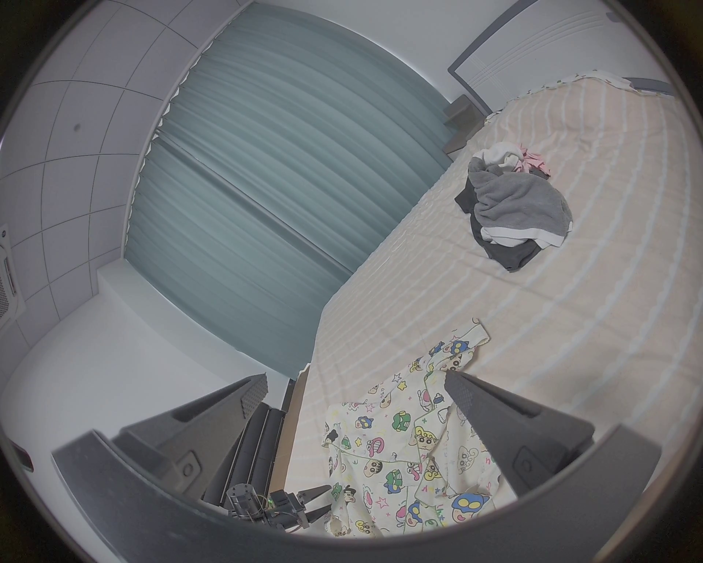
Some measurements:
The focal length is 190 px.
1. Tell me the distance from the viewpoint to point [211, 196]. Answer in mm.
roughly 1339 millimetres
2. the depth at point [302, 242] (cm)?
roughly 154 centimetres
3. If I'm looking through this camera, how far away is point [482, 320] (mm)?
roughly 351 millimetres
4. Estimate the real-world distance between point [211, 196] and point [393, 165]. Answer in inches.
roughly 61 inches
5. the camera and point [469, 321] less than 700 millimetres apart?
yes
